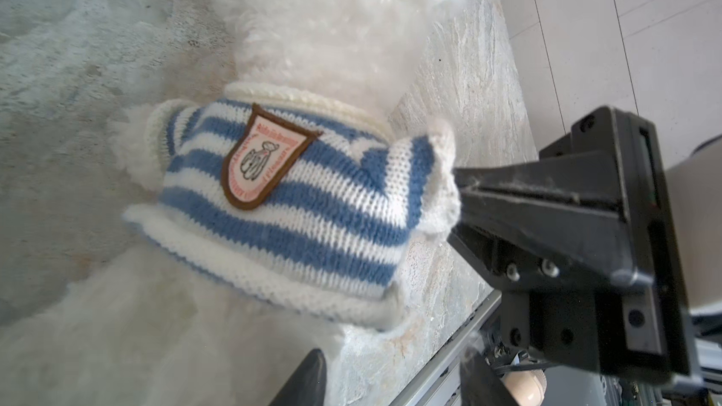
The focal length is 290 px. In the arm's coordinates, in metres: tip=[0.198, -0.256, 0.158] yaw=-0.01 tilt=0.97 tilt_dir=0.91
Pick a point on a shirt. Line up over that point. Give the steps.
Shirt: at (298, 192)
Going straight down, the gripper lands at: (247, 319)
Offset right in the image ~ -0.032 m, after correcting for the viewing angle (in raw pixels, the point is right of the landing spot)
Offset up in the image ~ 0.051 m
Image right, in the arm's axes = (cos(yaw), sin(yaw)) = (cos(-0.01), sin(-0.01)) = (1.000, -0.010)
Image up, in the arm's axes = (-sin(yaw), cos(yaw)) = (0.010, 1.000)
Move = offset right * image right + offset up * image up = -0.032 * (1.000, -0.010) + 0.051 * (0.010, 1.000) = (-0.031, 0.051) m
Goal = tip + move = (0.198, -0.256) + (-0.031, 0.051) = (0.167, -0.205) m
Length of the move = sqrt((-0.031)**2 + 0.051**2) = 0.060 m
Lined up before the move (within 0.02 m)? 0.060 >= 0.02, so no
